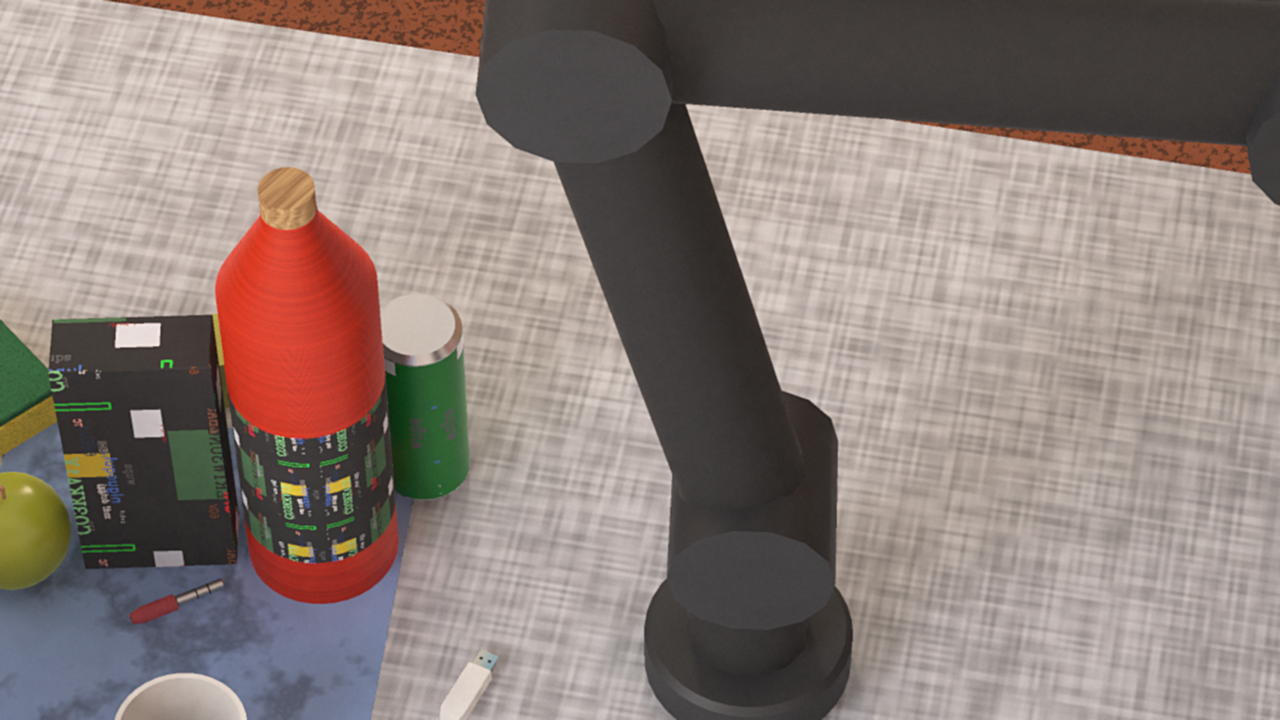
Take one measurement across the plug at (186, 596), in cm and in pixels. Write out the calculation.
Physical span ≈ 5.7 cm
Endpoints: (131, 619), (223, 582)
Apparent span = √((223 - 131)² + (619 - 582)²) = 99 px
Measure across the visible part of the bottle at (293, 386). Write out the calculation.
Physical span ≈ 8.6 cm
Endpoints: (228, 392), (385, 378)
Apparent span = √((385 - 228)² + (392 - 378)²) = 158 px
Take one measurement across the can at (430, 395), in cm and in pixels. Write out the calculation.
Physical span ≈ 4.5 cm
Endpoints: (388, 399), (465, 393)
Apparent span = √((465 - 388)² + (399 - 393)²) = 77 px
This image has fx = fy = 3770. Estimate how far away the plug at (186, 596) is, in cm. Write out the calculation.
Depth = focal length · physical span / apparent span = 3770 · 5.7 / 99 = 217.1 cm
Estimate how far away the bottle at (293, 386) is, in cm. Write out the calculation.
Depth = focal length · physical span / apparent span = 3770 · 8.6 / 158 = 205.2 cm
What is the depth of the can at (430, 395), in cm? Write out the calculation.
Depth = focal length · physical span / apparent span = 3770 · 4.5 / 77 = 220.3 cm
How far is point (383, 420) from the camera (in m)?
2.107
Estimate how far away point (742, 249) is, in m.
2.363
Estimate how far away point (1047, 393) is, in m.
2.290
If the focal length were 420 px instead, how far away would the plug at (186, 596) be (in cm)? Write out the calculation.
Depth = focal length · physical span / apparent span = 420 · 5.7 / 99 = 24.2 cm
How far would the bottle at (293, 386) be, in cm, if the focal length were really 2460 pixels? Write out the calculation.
Depth = focal length · physical span / apparent span = 2460 · 8.6 / 158 = 133.9 cm
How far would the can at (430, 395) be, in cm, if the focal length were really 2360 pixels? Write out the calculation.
Depth = focal length · physical span / apparent span = 2360 · 4.5 / 77 = 137.9 cm
